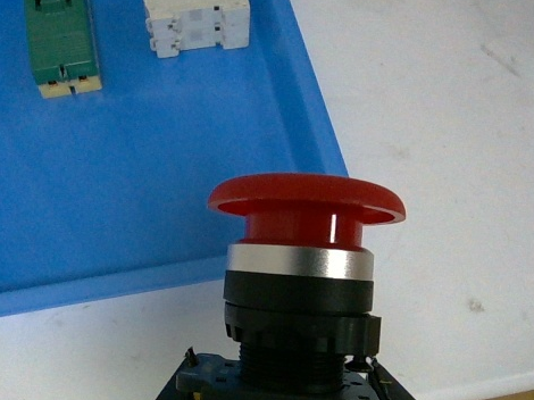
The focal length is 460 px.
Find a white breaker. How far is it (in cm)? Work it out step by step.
Pixel: (188, 16)
Endpoints: (145, 21), (249, 21)
Span in the image = 249 - 145 = 104 px
Physical span ≈ 7.5 cm
Depth = focal length * physical span / span in the image = 460 * 7.5 / 104 = 33.2 cm
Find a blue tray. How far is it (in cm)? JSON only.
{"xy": [57, 201], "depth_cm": 30.1}
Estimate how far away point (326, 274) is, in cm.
7.8
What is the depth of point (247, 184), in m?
0.080
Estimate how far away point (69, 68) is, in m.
0.312
